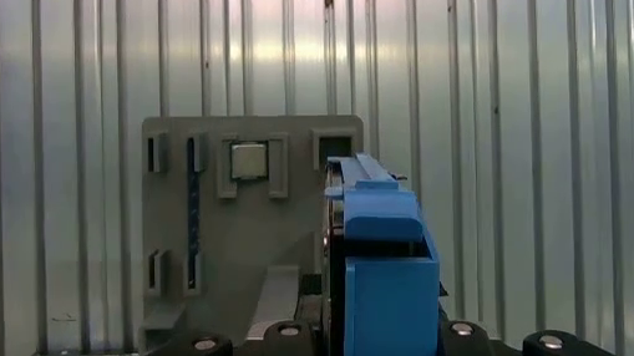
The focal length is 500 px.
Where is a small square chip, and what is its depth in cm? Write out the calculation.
Position in the image: (249, 162)
Opposite edges: (249, 142), (249, 179)
Span in the image = 179 − 142 = 37 px
True span ≈ 3.5 cm
Depth = focal length × true span ÷ span in the image = 500 × 3.5 ÷ 37 = 47.3 cm
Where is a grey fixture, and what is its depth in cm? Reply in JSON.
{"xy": [252, 215], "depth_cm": 46.4}
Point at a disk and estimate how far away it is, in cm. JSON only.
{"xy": [374, 276], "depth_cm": 10.7}
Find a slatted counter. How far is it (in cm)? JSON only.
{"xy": [561, 113], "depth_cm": 48.7}
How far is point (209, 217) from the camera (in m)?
0.463
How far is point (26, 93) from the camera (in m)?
0.467
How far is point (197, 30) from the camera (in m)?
0.475
